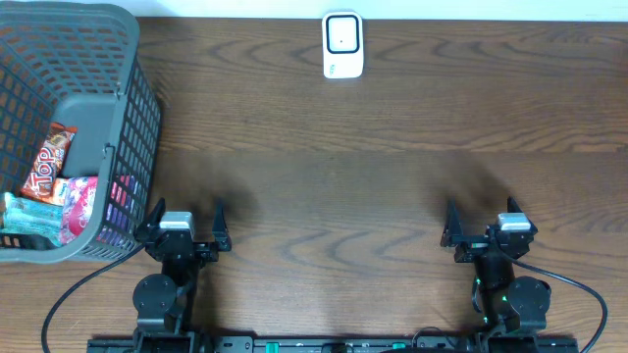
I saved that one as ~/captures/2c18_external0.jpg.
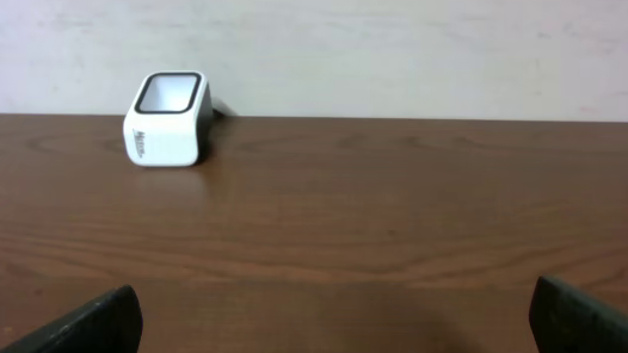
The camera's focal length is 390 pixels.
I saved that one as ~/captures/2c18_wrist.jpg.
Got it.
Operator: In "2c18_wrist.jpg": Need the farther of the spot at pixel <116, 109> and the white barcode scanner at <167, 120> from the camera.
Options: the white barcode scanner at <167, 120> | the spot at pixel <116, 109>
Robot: the spot at pixel <116, 109>
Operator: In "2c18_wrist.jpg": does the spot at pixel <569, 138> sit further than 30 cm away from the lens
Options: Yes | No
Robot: Yes
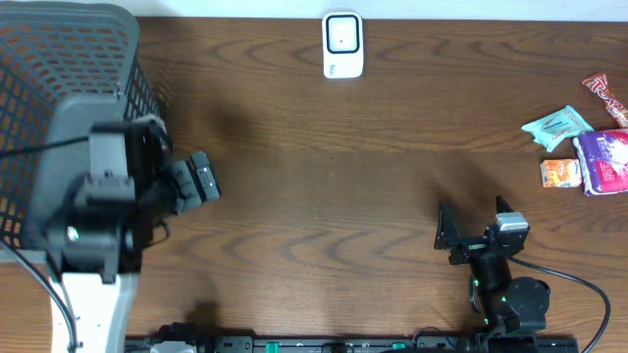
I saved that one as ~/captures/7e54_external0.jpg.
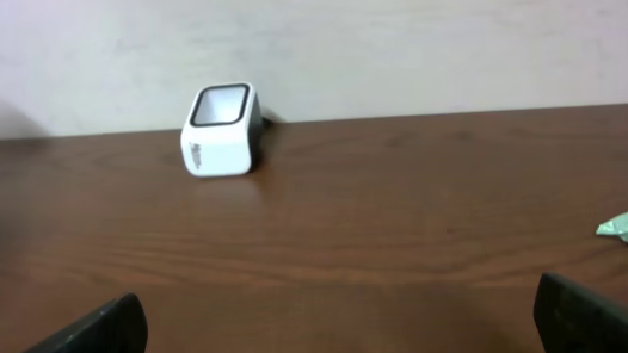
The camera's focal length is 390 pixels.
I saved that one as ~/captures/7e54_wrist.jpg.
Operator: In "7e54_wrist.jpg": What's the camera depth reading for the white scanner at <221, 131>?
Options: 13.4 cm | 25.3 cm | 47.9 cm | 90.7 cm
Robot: 47.9 cm
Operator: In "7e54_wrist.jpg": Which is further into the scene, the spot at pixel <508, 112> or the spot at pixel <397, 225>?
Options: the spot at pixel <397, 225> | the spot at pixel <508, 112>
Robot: the spot at pixel <508, 112>
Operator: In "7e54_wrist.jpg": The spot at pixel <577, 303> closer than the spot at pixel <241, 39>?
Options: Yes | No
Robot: Yes
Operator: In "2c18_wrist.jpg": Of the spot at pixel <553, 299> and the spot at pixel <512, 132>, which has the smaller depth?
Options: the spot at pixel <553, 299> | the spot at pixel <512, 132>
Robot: the spot at pixel <553, 299>
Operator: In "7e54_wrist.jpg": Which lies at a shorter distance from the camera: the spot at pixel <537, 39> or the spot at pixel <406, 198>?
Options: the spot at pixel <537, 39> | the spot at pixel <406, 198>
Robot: the spot at pixel <406, 198>
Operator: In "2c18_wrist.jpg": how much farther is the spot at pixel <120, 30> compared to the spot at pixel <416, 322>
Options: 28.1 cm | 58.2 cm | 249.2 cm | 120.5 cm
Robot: 28.1 cm
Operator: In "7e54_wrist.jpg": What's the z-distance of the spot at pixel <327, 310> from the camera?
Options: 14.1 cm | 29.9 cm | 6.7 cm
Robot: 29.9 cm
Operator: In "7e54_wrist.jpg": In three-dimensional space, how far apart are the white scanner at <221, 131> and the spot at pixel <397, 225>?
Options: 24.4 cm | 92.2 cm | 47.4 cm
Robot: 24.4 cm
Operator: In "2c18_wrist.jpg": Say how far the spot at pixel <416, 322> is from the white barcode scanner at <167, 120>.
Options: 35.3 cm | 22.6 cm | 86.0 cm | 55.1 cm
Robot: 35.3 cm
